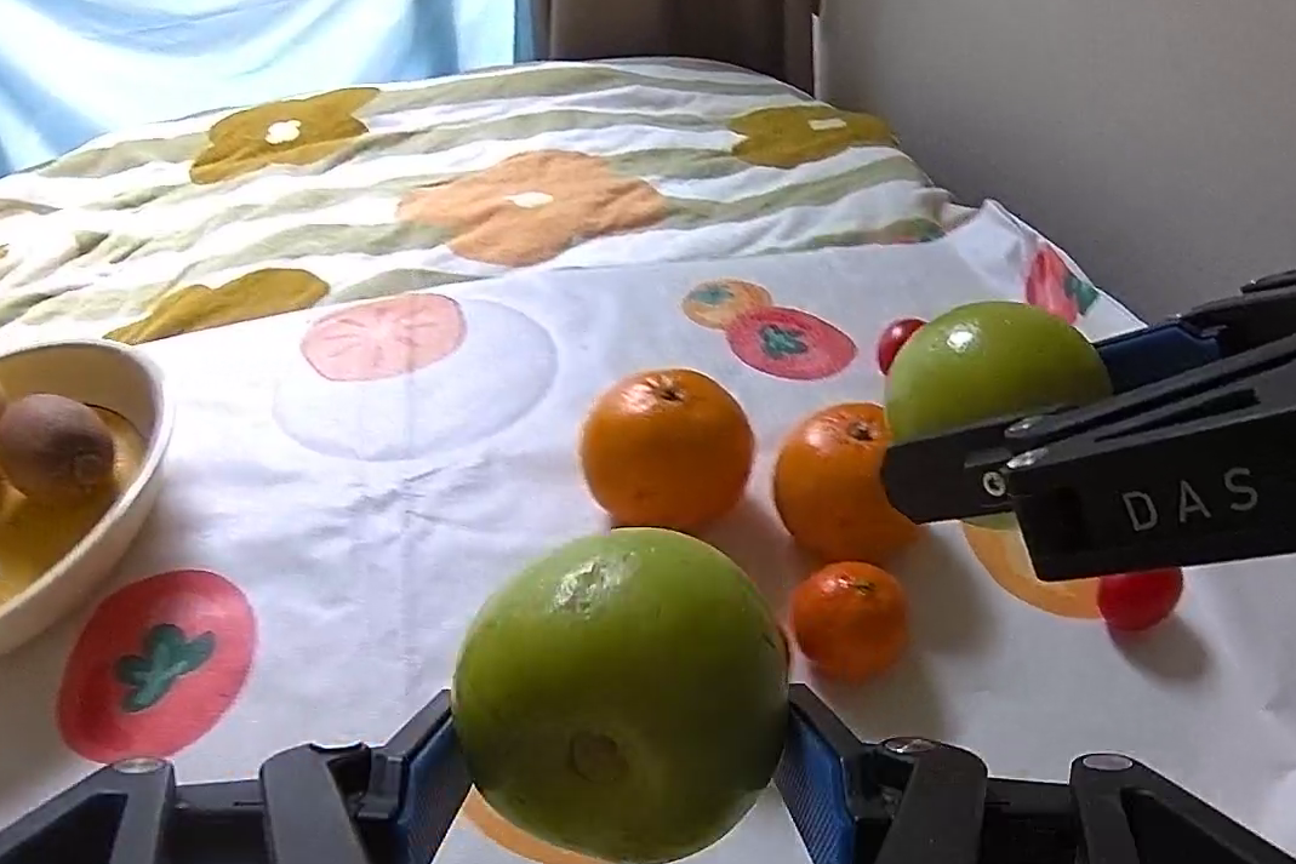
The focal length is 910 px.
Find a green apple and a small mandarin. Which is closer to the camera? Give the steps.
Green apple: pixel (620, 694), depth ≈ 11.3 cm
Small mandarin: pixel (850, 618), depth ≈ 25.8 cm
Depths: 11.3 < 25.8
Closer: green apple
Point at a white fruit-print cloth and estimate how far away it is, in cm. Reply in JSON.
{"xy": [399, 513], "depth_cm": 33.0}
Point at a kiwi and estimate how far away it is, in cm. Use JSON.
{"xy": [56, 446], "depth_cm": 30.4}
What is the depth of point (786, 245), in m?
0.86
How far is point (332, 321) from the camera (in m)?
0.43
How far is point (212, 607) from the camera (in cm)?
29.4
